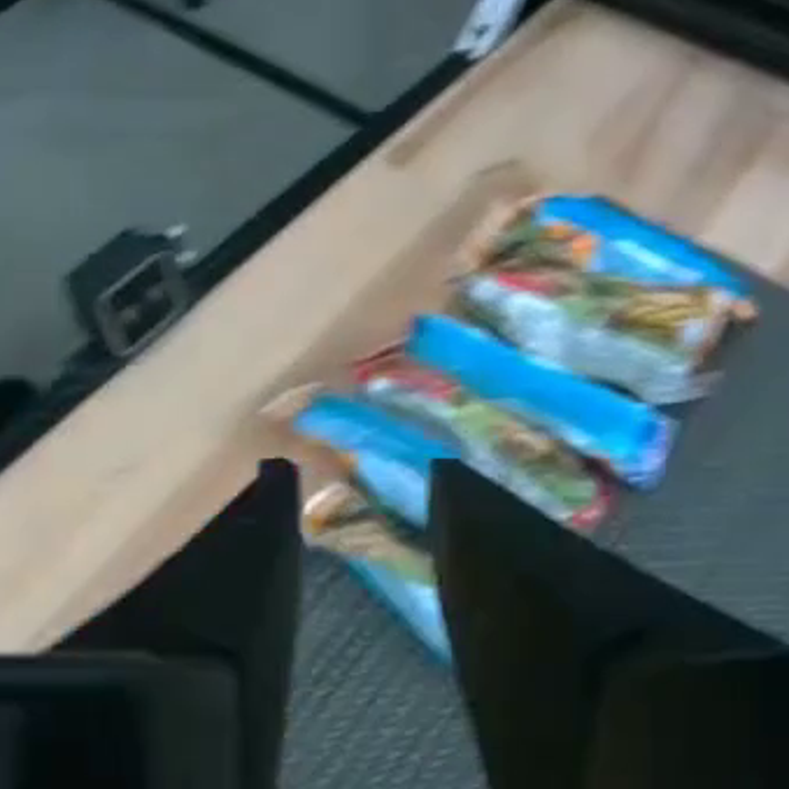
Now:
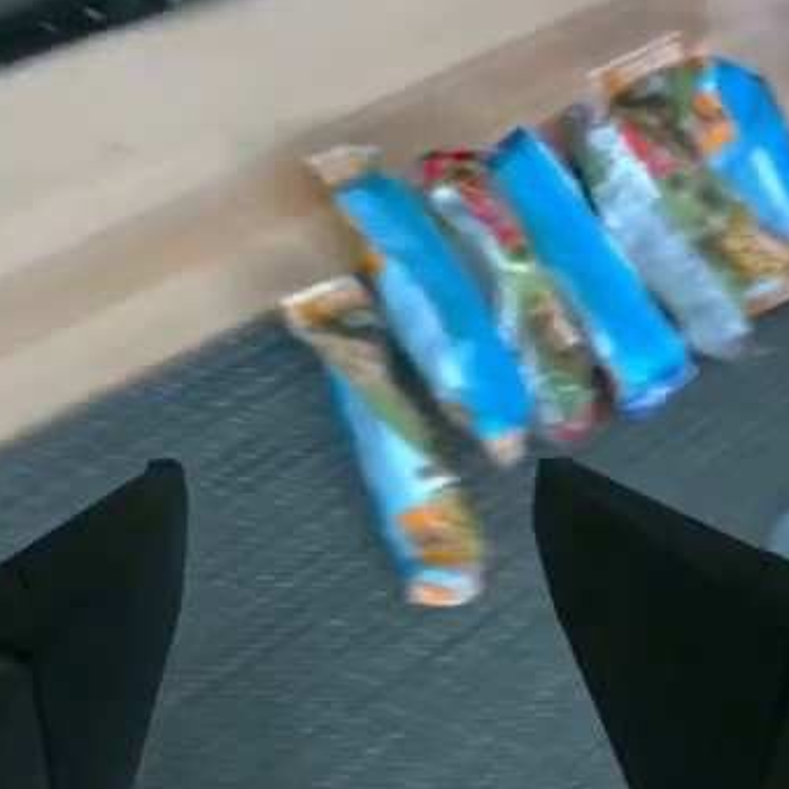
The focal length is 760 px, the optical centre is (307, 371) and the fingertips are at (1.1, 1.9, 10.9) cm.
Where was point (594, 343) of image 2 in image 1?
[567, 439]
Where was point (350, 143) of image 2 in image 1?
[294, 386]
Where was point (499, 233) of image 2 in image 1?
[435, 392]
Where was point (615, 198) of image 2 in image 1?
[523, 328]
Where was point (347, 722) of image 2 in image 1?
out of view
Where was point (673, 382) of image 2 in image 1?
[661, 439]
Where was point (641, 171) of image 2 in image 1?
[531, 298]
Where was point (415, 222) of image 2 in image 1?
[367, 417]
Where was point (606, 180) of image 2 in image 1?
[508, 318]
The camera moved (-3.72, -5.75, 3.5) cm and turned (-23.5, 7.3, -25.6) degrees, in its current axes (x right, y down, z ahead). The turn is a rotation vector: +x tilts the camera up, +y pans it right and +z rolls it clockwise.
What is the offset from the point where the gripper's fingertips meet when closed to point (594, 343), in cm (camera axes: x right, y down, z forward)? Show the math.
Match in image 1: (567, 439)
Lens distortion: small
With the camera's turn undone = (567, 439) rotated by (23.5, -7.3, 25.6) degrees = (484, 218)
Shift in y = 218 - 343 = -125 px
Pixels from centre = 218 - 371 = -153 px
Depth = (focal length × move down - pixels from centre × move ahead) / shift = (760 × (-5.75) - (-153) × 3.5) / (-125) = (-4370 - (-535.5)) / (-125) = -3834.5 / (-125) = 30.7 cm
Right of the camera = (x - centre x) × depth / focal length = (594 - 307) × 30.7 / 760 = 11.6 cm
Down from the camera = (y - centre y) × depth / focal length = (343 - 371) × 30.7 / 760 = -1.1 cm
Offset = (right, down, depth) - fingertips = (11.6, -1.1, 30.7) - (1.1, 1.9, 10.9) = (10.5, -3.0, 19.8) cm
Between the fingers? no
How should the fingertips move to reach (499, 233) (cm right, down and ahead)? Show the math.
Match in image 1: (435, 392)
Lens distortion: small
With the camera's turn undone = (435, 392) rotated by (23.5, -7.3, 25.6) degrees = (393, 114)
Shift in y = 114 - 233 = -119 px
Pixels from centre = 114 - 371 = -257 px
Depth = (focal length × move down - pixels from centre × move ahead) / shift = (760 × (-5.75) - (-257) × 3.5) / (-119) = (-4370 - (-899.5)) / (-119) = -3470.5 / (-119) = 29.2 cm
Right of the camera = (x - centre x) × depth / focal length = (499 - 307) × 29.2 / 760 = 7.4 cm
Down from the camera = (y - centre y) × depth / focal length = (233 - 371) × 29.2 / 760 = -5.3 cm
Offset = (right, down, depth) - fingertips = (7.4, -5.3, 29.2) - (1.1, 1.9, 10.9) = (6.3, -7.2, 18.3) cm
Between the fingers? no
